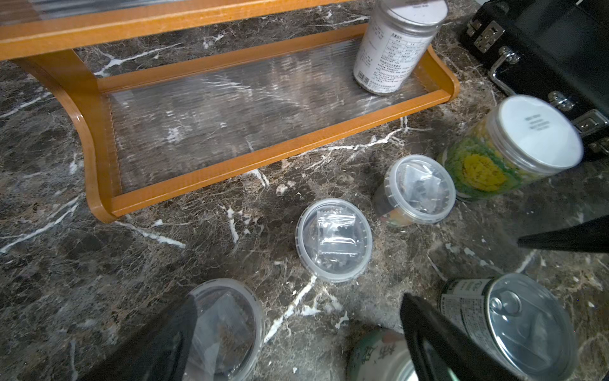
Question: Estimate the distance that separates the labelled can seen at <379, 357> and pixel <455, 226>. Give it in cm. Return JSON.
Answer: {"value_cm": 19.0}

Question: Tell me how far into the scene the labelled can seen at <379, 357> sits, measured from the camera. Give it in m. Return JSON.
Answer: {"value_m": 0.168}

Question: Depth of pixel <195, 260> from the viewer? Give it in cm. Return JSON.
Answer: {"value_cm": 23.2}

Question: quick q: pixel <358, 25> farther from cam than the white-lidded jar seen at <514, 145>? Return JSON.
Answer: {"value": true}

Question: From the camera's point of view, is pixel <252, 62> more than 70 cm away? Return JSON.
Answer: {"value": false}

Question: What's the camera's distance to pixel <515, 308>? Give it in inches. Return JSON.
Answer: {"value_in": 6.9}

